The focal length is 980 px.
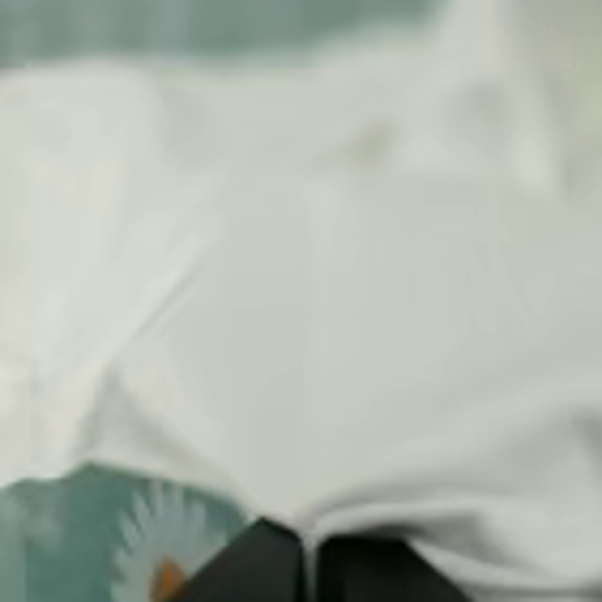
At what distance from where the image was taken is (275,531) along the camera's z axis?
6.58 inches

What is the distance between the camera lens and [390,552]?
0.517 feet

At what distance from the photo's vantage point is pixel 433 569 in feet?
0.496

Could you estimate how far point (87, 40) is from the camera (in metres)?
0.580

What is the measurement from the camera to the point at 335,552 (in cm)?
16.5

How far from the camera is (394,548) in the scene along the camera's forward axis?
15.9 centimetres

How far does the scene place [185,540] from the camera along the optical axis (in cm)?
53.3

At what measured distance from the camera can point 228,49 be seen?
48.7 cm
